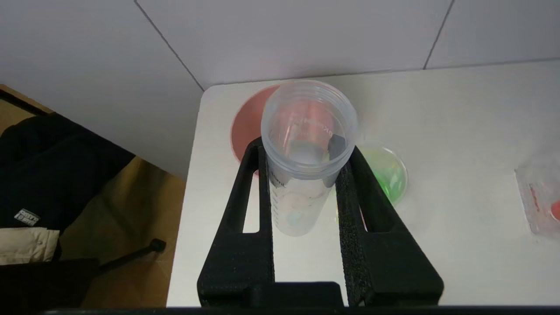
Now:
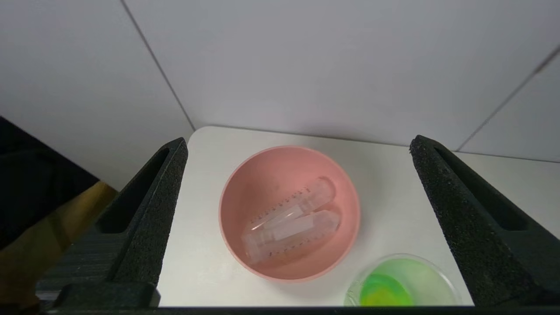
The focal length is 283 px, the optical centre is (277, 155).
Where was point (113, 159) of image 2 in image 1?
[143, 132]
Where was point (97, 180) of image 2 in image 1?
[132, 155]
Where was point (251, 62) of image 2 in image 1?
[236, 22]
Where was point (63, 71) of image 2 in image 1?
[93, 59]
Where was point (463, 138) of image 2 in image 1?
[426, 56]
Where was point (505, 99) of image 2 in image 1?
[447, 15]
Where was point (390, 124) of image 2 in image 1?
[361, 54]
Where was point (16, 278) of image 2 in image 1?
[87, 249]
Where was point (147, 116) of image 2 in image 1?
[164, 86]
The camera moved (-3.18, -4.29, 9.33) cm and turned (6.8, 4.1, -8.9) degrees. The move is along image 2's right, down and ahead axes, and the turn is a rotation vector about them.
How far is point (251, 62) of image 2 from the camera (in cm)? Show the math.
Same point in image 1: (236, 22)
Lens distortion: small
Without the rotation = (236, 22) rotated by (-6.8, -4.1, 8.9) degrees = (235, 54)
Disparity in x = 235 - 251 = -16 px
Pixels from centre = 235 - 277 = -42 px
Depth = (focal length × move right - pixels from centre × move ahead) / disparity = (283 × (-3.18) - (-42) × 9.33) / (-16) = (-899.94 - (-391.86)) / (-16) = -508.08 / (-16) = 31.8 cm
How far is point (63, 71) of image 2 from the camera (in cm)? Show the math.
Same point in image 1: (93, 59)
Lens distortion: small
Without the rotation = (93, 59) rotated by (-6.8, -4.1, 8.9) degrees = (86, 63)
Disparity in x = 86 - 63 = 23 px
Pixels from centre = 86 - 277 = -191 px
Depth = (focal length × move right - pixels from centre × move ahead) / disparity = (283 × (-3.18) - (-191) × 9.33) / 23 = (-899.94 - (-1782.03)) / 23 = 882.09 / 23 = 38.4 cm
